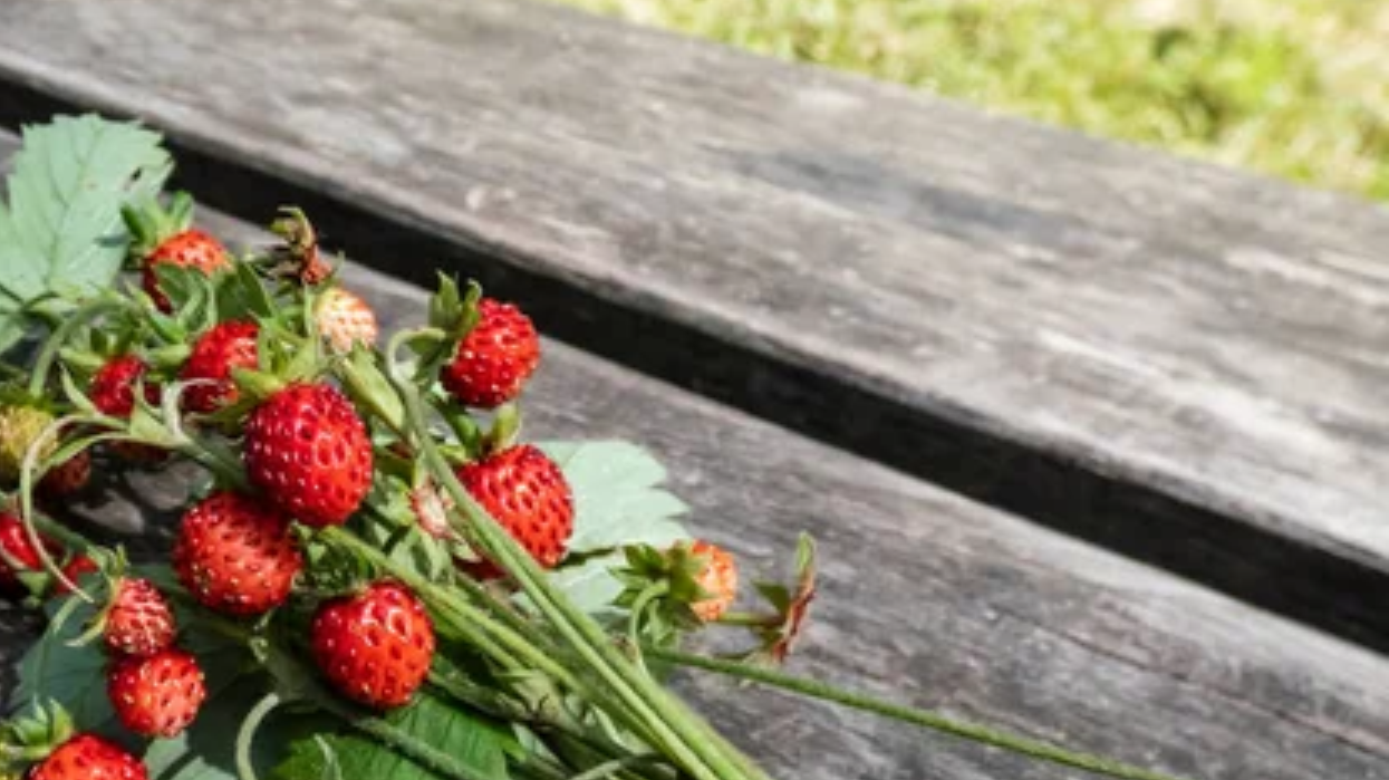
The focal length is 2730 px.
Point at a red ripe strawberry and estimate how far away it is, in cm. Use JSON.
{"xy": [309, 453], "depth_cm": 23.4}
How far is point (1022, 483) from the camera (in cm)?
31.3
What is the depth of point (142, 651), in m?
0.247
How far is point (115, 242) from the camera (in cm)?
29.7
